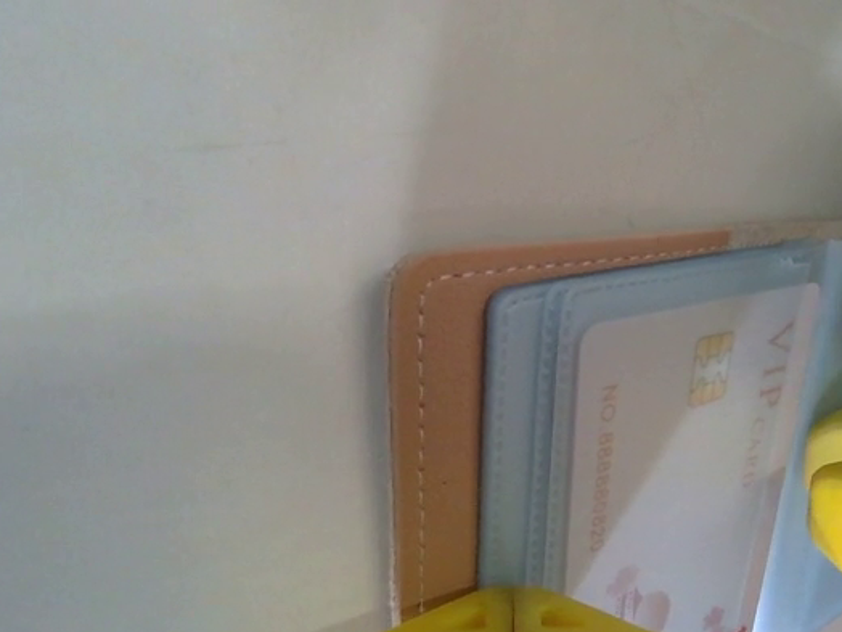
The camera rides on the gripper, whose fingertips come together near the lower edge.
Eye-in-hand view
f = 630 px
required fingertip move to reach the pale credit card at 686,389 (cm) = 3 to the right; 3 up; 2 forward
